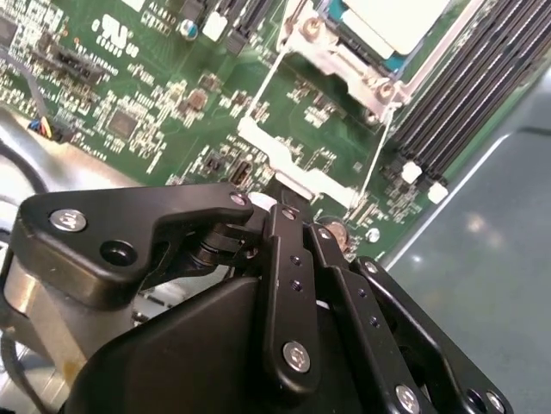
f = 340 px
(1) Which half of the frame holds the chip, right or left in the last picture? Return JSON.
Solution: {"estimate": "left"}
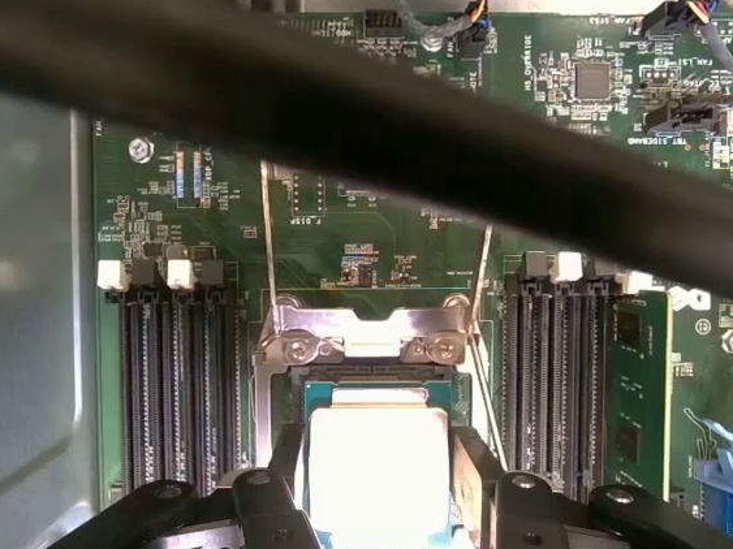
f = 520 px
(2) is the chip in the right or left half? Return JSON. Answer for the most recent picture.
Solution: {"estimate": "right"}
